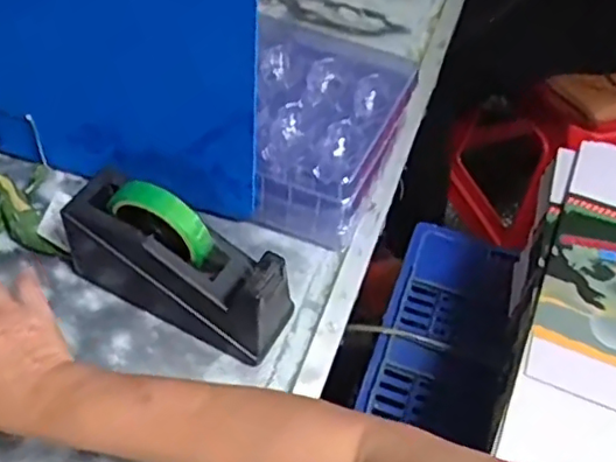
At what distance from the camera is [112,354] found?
2.049ft

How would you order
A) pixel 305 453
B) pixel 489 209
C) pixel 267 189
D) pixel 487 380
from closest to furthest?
pixel 305 453 < pixel 267 189 < pixel 487 380 < pixel 489 209

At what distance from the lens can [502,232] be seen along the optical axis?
142.1 centimetres

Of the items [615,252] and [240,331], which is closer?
[240,331]

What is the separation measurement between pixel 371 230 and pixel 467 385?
0.29 meters

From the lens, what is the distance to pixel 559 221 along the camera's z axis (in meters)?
0.77

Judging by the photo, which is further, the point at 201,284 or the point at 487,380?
the point at 487,380

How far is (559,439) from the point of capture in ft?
2.24

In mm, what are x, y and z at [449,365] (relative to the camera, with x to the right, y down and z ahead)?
(187, 178, 905)

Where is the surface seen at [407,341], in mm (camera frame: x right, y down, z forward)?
(132, 146, 911)

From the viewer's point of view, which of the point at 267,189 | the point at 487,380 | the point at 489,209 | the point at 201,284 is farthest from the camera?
the point at 489,209

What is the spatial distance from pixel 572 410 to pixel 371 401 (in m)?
0.29

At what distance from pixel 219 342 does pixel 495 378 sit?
430 millimetres

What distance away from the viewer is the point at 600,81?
1.14 m

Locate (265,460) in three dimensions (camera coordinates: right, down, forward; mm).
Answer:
(-27, 146, 439)

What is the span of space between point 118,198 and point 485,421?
0.54 meters

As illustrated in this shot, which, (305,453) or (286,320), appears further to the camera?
(286,320)

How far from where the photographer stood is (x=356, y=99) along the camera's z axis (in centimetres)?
73.2

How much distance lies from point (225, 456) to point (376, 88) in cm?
43.3

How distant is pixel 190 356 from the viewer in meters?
0.64

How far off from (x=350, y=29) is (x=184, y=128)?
0.37 metres

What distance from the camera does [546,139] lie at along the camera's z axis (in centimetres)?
120.4

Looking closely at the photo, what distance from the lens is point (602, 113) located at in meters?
1.43
